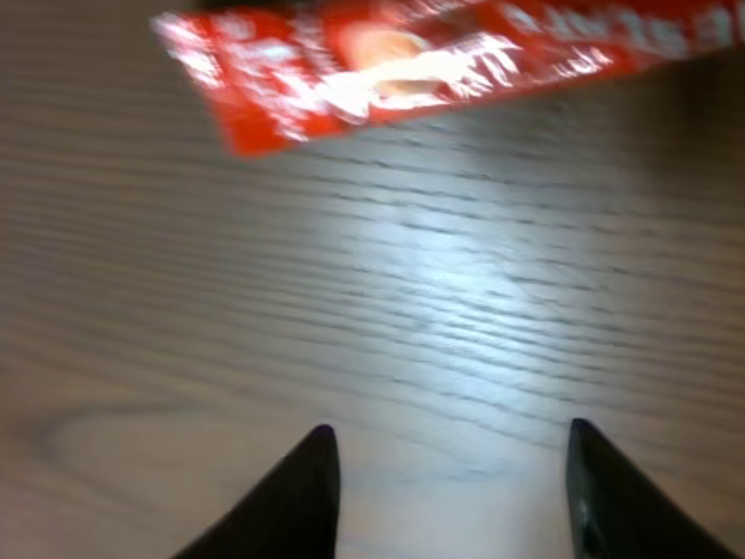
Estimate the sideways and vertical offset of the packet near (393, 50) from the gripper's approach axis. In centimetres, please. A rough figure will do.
1 cm left and 7 cm up.
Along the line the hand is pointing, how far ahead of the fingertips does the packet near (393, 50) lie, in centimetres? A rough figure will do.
5 cm.
